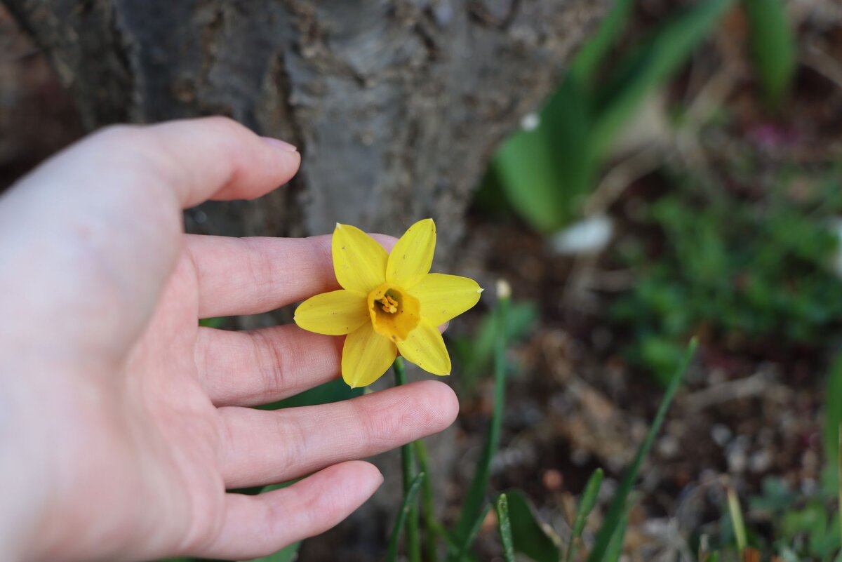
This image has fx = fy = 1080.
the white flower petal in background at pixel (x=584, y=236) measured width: 16 mm
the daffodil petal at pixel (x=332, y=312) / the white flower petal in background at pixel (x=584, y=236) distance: 253 mm
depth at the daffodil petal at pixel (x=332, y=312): 260 mm
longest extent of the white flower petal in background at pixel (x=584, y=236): 30 mm
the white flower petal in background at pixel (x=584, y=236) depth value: 493 mm
